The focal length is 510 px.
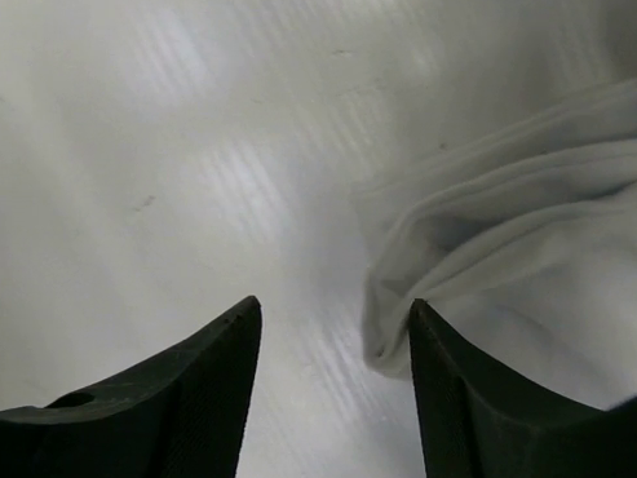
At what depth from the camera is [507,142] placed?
0.174m

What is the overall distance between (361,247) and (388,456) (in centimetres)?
10.0

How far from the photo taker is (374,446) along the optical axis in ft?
0.745

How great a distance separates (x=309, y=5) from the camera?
181 mm

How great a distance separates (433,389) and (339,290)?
0.369 feet

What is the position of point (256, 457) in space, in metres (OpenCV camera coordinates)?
(-0.030, 0.106, 0.246)

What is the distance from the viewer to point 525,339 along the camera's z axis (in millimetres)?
196

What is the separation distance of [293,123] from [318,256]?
0.176ft

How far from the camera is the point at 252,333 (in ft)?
0.438

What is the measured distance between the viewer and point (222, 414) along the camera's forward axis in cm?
10.5

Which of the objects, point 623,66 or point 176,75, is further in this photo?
point 176,75

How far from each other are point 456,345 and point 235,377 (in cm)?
4.9

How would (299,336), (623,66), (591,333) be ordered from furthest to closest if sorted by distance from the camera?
(299,336) > (591,333) > (623,66)

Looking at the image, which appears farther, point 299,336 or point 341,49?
point 299,336

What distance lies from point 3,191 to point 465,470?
0.241m

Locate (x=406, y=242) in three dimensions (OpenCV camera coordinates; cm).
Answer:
(3.3, 0.1, 18.9)

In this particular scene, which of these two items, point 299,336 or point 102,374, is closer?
point 299,336

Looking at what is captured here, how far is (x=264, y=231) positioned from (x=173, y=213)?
4.0 cm

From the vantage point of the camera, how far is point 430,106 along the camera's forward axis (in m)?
0.180

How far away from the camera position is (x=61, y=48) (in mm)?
210

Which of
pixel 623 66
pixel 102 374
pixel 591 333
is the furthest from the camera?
pixel 102 374

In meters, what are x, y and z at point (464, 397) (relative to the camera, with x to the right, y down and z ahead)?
(0.023, 0.025, 0.078)

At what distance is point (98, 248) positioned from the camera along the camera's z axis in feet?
0.767
